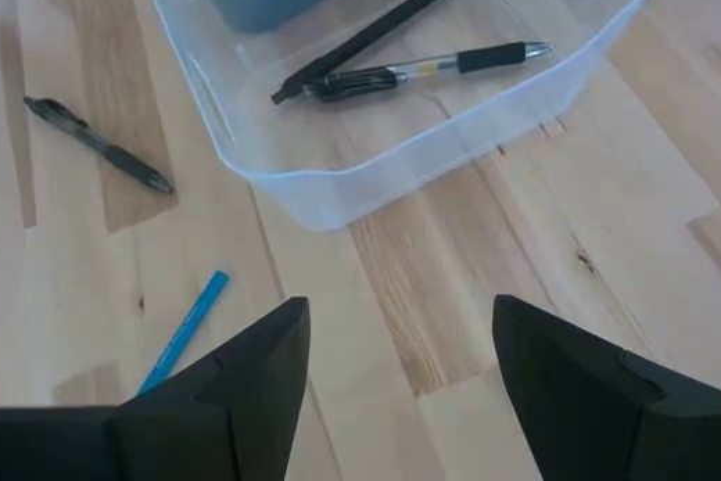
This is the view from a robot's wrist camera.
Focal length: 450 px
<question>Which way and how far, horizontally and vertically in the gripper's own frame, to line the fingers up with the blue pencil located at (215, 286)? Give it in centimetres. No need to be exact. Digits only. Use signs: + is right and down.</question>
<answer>(-9, 5)</answer>
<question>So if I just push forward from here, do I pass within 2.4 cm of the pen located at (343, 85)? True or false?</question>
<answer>false</answer>
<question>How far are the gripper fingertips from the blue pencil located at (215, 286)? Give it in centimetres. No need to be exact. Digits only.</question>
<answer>15</answer>
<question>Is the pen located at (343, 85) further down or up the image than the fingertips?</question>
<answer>up</answer>
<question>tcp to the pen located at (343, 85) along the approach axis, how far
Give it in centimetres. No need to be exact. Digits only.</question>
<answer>18</answer>
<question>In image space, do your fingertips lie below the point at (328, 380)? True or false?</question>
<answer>false</answer>
